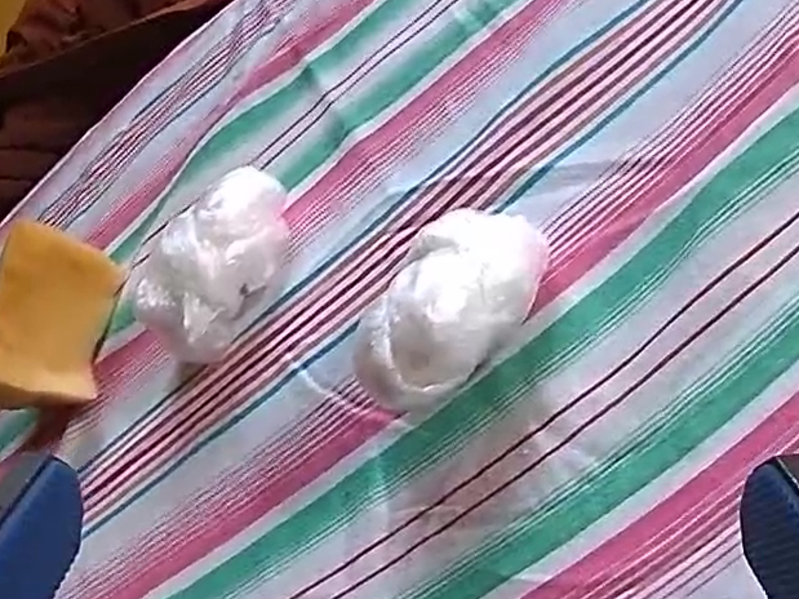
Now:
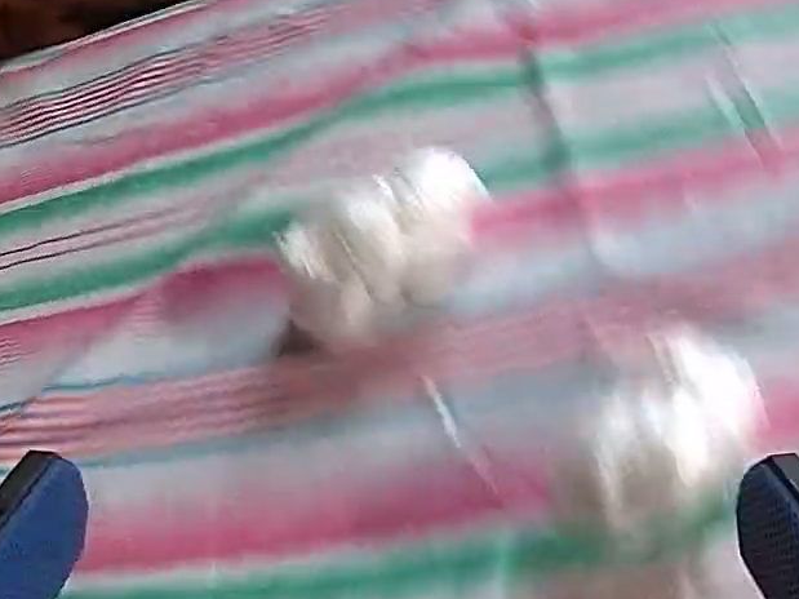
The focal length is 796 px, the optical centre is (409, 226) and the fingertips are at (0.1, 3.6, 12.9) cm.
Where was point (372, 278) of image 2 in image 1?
[202, 291]
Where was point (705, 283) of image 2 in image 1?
[481, 164]
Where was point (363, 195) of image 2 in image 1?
[175, 232]
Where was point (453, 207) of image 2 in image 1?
[253, 207]
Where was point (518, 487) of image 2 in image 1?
[372, 402]
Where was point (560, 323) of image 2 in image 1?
[373, 257]
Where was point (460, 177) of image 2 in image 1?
[253, 182]
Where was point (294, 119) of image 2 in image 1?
[147, 207]
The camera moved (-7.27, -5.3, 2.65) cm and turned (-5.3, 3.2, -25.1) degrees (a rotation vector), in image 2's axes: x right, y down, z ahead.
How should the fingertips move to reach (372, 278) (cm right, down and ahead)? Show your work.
Match in image 1: (202, 291)
Lens distortion: small
With the camera's turn undone = (202, 291) rotated by (5.3, -3.2, 25.1) degrees = (162, 115)
Disparity in x = 162 - 372 = -210 px
Pixels from centre = 162 - 409 = -247 px
Depth = (focal length × move right - pixels from centre × move ahead) / disparity = (796 × (-7.27) - (-247) × 2.65) / (-210) = (-5786.92 - (-654.55)) / (-210) = -5132.37 / (-210) = 24.4 cm
Right of the camera = (x - centre x) × depth / focal length = (372 - 409) × 24.4 / 796 = -1.1 cm
Down from the camera = (y - centre y) × depth / focal length = (278 - 226) × 24.4 / 796 = 1.6 cm
Offset = (right, down, depth) - fingertips = (-1.1, 1.6, 24.4) - (0.1, 3.6, 12.9) = (-1.2, -2.0, 11.5) cm
Between the fingers? no
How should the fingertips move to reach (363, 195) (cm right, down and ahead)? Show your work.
Match in image 1: (175, 232)
Lens distortion: small
With the camera's turn undone = (175, 232) rotated by (5.3, -3.2, 25.1) degrees = (161, 47)
Disparity in x = 161 - 363 = -202 px
Pixels from centre = 161 - 409 = -248 px
Depth = (focal length × move right - pixels from centre × move ahead) / disparity = (796 × (-7.27) - (-248) × 2.65) / (-202) = (-5786.92 - (-657.2)) / (-202) = -5129.72 / (-202) = 25.4 cm
Right of the camera = (x - centre x) × depth / focal length = (363 - 409) × 25.4 / 796 = -1.5 cm
Down from the camera = (y - centre y) × depth / focal length = (195 - 226) × 25.4 / 796 = -1.0 cm
Offset = (right, down, depth) - fingertips = (-1.5, -1.0, 25.4) - (0.1, 3.6, 12.9) = (-1.6, -4.6, 12.5) cm
Between the fingers? no
